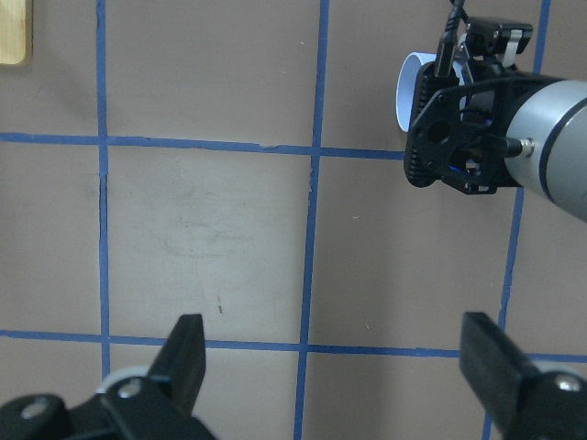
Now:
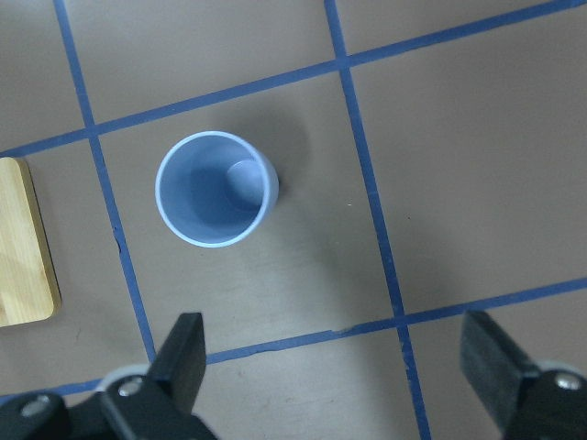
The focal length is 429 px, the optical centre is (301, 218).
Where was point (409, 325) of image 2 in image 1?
[321, 156]
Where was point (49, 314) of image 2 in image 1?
[19, 61]
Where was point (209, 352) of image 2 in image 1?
[153, 135]
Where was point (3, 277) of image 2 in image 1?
out of view
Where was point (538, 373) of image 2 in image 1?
on the gripper
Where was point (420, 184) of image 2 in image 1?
[362, 44]
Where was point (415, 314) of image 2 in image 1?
[329, 149]
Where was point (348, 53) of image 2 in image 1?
out of view
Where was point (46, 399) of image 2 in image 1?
on the gripper
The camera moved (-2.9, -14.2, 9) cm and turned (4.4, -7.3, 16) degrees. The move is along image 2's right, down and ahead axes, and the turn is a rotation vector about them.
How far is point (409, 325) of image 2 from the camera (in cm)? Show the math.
In image 1: (321, 156)
Lens distortion: small
Without the rotation = (321, 156) rotated by (-4.4, 7.3, -16) degrees = (362, 178)
Shift in y = 178 - 325 = -147 px
Pixels from centre = 178 - 218 = -40 px
Depth = (focal length · move down - pixels from centre · move ahead) / shift = (429 · (-14.2) - (-40) · 9) / (-147) = (-6091.8 - (-360)) / (-147) = -5731.8 / (-147) = 39.0 cm
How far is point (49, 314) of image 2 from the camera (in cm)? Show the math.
In image 1: (19, 61)
Lens distortion: small
Without the rotation = (19, 61) rotated by (-4.4, 7.3, -16) degrees = (71, 175)
Shift in y = 175 - 314 = -139 px
Pixels from centre = 175 - 218 = -43 px
Depth = (focal length · move down - pixels from centre · move ahead) / shift = (429 · (-14.2) - (-43) · 9) / (-139) = (-6091.8 - (-387)) / (-139) = -5704.8 / (-139) = 41.0 cm
